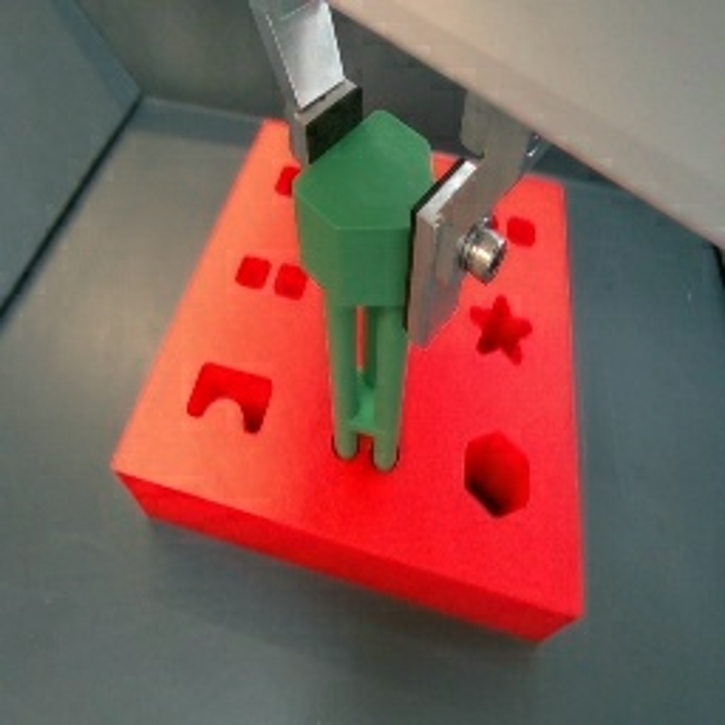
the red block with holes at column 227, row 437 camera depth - 22.3 cm
